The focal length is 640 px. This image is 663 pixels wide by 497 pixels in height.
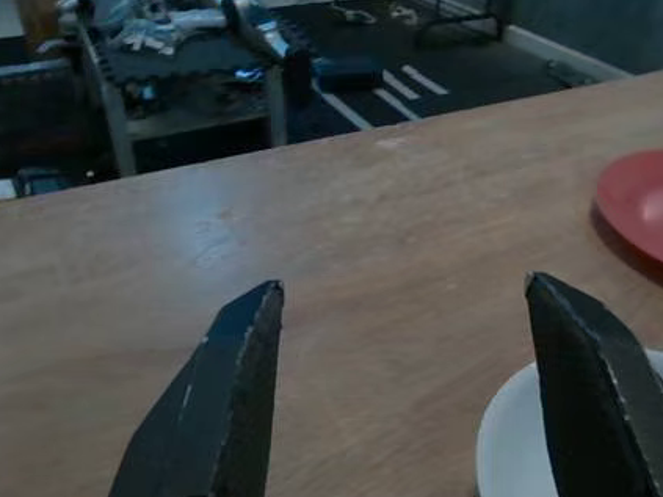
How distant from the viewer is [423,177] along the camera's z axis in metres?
0.500

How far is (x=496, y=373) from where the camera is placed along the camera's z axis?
1.072 feet

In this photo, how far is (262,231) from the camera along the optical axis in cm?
43.6

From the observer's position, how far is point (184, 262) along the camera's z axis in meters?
0.408

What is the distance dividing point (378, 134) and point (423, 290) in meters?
0.225

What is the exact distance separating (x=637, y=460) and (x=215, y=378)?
0.048 metres

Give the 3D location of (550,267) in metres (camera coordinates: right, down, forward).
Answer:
(0.138, 0.012, 0.403)

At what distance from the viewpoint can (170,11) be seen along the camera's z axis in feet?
5.739

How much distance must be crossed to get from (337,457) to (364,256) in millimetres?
154

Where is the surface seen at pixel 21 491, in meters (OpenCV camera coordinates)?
(-0.132, 0.103, 0.282)

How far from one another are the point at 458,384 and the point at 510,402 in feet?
0.146

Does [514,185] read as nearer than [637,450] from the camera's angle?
No

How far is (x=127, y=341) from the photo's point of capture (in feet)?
1.156

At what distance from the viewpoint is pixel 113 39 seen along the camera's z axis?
5.315ft

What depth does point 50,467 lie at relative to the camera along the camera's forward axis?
291 mm

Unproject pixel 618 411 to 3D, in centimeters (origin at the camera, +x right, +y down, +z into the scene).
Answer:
(3.3, 1.9, 7.3)

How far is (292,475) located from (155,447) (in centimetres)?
21.9

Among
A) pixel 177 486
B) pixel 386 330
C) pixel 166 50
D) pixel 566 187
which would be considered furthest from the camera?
pixel 166 50

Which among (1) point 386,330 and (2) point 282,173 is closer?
(1) point 386,330

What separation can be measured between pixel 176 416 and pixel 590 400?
5.0 centimetres

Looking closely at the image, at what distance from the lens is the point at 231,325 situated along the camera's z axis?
91 mm

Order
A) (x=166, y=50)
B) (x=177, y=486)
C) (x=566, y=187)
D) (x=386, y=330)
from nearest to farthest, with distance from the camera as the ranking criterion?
(x=177, y=486)
(x=386, y=330)
(x=566, y=187)
(x=166, y=50)

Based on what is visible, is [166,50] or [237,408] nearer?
[237,408]
